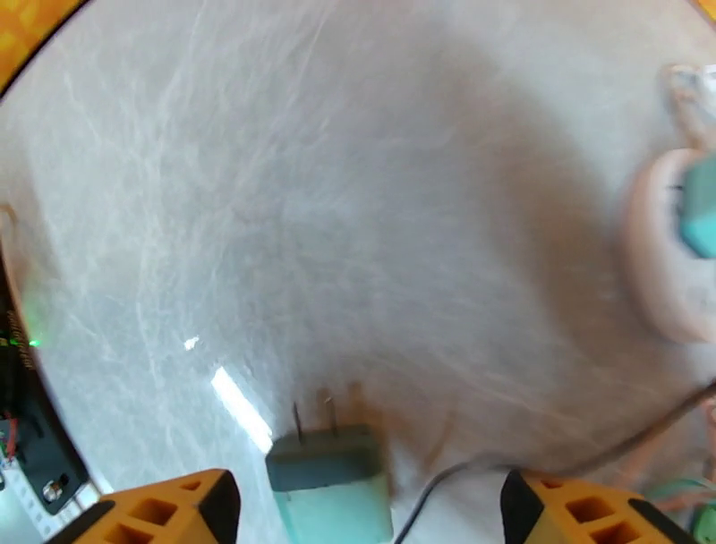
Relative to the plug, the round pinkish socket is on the right in the image.
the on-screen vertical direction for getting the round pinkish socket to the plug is down
